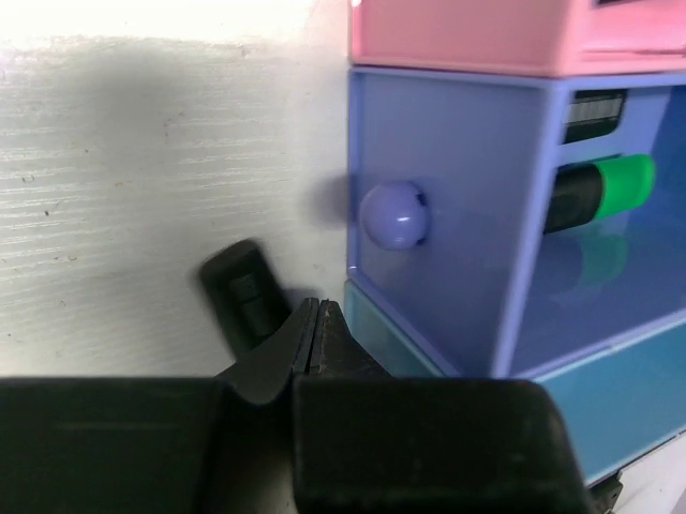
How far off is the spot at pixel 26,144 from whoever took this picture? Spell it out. Four inches.
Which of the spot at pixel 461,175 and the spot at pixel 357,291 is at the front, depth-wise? The spot at pixel 461,175.
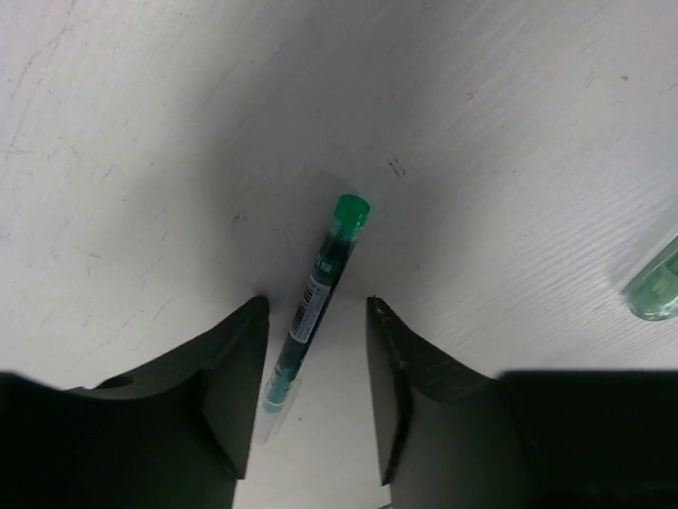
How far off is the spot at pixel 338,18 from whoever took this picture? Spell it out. Four inches.
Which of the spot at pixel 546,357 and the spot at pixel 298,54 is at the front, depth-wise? The spot at pixel 298,54.
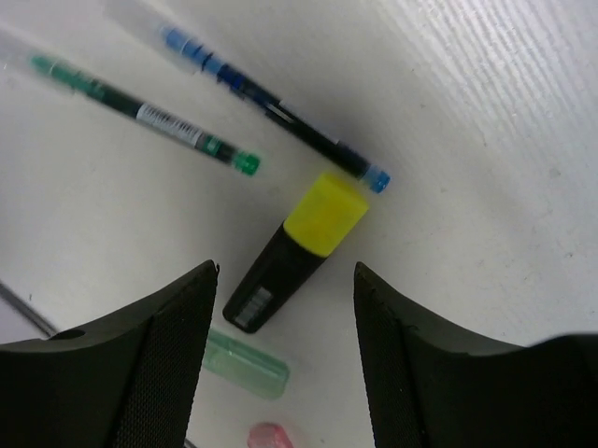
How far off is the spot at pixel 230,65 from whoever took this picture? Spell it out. Six inches.
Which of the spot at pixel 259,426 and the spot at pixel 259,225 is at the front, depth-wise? The spot at pixel 259,225.
